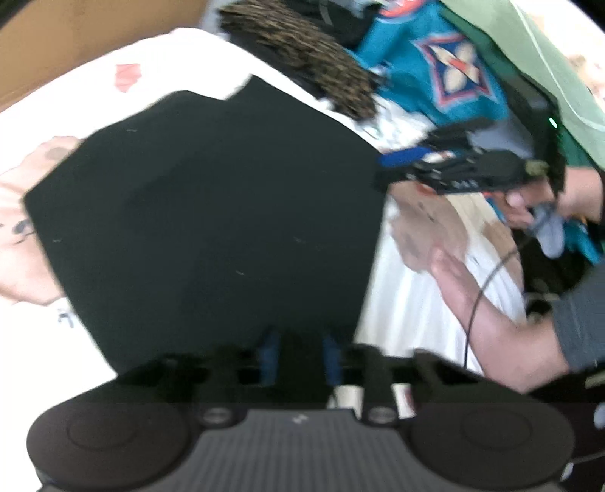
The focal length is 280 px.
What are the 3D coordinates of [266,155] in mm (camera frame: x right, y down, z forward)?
(-30, -104, 243)

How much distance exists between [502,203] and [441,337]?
16.8 centimetres

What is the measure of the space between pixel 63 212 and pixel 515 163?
0.355m

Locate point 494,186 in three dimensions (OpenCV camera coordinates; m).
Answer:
(0.165, -0.070, 0.188)

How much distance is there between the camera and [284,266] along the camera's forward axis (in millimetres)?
208

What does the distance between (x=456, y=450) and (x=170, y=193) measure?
214 mm

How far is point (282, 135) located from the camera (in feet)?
0.865

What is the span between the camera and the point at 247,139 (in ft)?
0.790

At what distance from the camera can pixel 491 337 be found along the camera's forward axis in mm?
268

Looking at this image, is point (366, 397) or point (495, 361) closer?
point (366, 397)

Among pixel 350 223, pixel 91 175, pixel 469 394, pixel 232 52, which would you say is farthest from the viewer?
pixel 232 52

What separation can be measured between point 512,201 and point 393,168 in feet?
0.433

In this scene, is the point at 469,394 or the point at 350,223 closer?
the point at 469,394

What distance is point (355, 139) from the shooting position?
31.5 cm

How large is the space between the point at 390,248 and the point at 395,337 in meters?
0.097

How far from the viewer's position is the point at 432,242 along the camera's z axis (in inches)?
13.24

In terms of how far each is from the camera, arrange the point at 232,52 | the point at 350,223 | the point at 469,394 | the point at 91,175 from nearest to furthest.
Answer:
the point at 469,394, the point at 91,175, the point at 350,223, the point at 232,52

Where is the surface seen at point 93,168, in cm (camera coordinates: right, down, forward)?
(-15.7, -7.6, 16.0)

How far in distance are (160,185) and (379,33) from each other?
0.542m

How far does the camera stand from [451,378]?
74 mm

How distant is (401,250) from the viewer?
0.299 metres

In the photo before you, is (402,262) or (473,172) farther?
(402,262)

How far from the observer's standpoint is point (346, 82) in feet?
1.237
